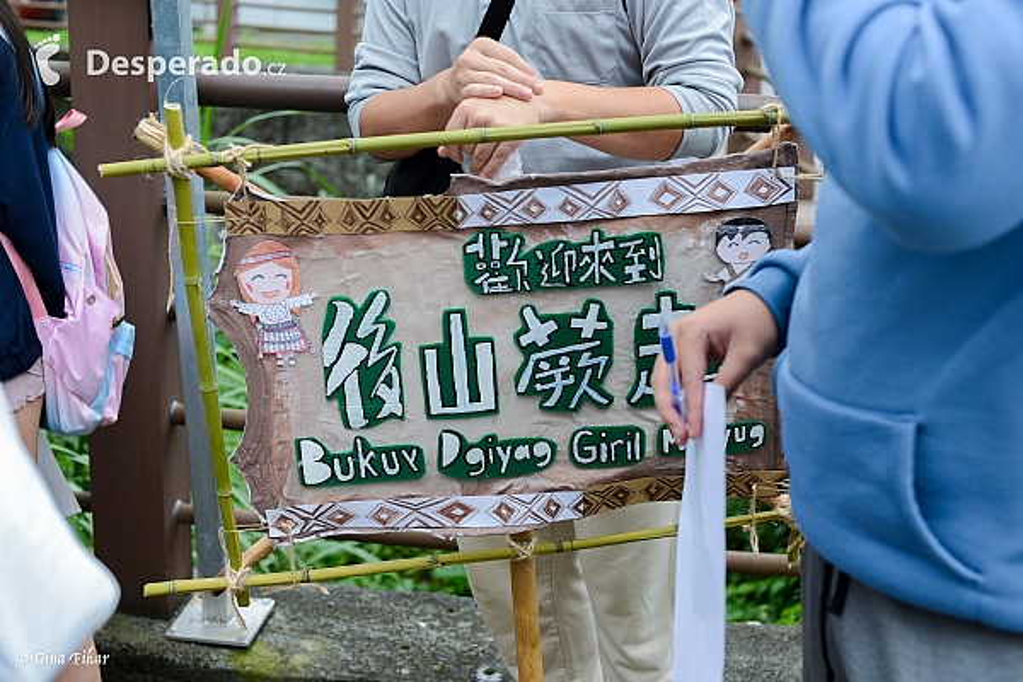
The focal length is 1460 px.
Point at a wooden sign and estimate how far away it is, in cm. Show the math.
Pixel: (486, 345)
Opposite edges: (251, 401), (788, 242)
Apparent size = √((788 − 251)² + (401 − 242)²) = 560 px
Real size ≈ 75.3 cm
Depth = focal length × real size ÷ apparent size = 1460 × 75.3 ÷ 560 = 196.3 cm
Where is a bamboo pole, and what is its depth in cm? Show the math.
Pixel: (457, 137)
Opposite edges: (99, 167), (785, 116)
Apparent size = √((785 − 99)² + (167 − 116)²) = 688 px
Real size ≈ 88.4 cm
Depth = focal length × real size ÷ apparent size = 1460 × 88.4 ÷ 688 = 187.6 cm
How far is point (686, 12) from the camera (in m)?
1.966
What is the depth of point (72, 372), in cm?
222.0
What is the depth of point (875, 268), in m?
1.412
